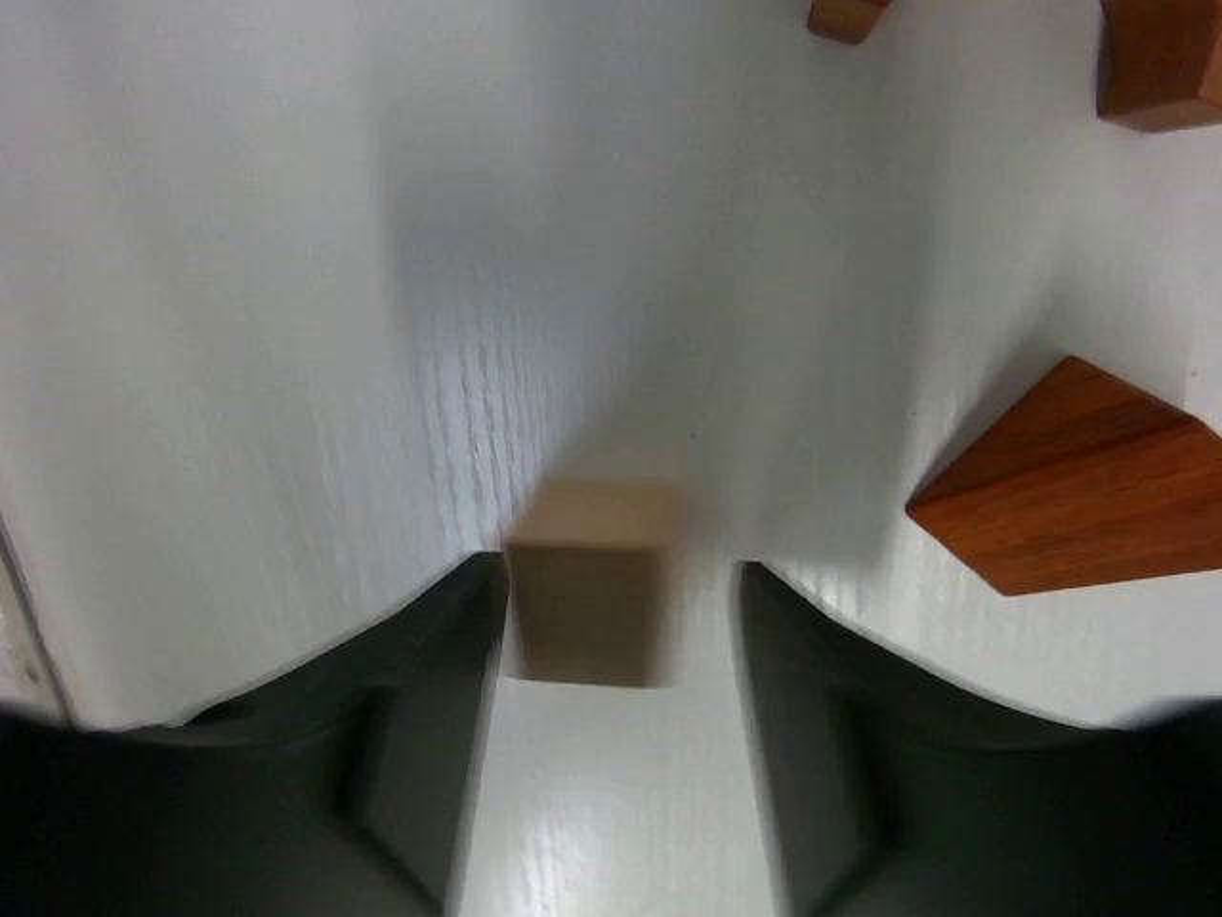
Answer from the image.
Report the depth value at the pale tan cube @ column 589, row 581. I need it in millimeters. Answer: 133 millimeters
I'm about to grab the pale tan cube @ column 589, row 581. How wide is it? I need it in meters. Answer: 0.029 meters
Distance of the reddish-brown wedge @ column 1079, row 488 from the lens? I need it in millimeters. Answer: 117 millimeters
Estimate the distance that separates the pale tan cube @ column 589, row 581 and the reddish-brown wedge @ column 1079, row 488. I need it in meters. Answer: 0.081 meters
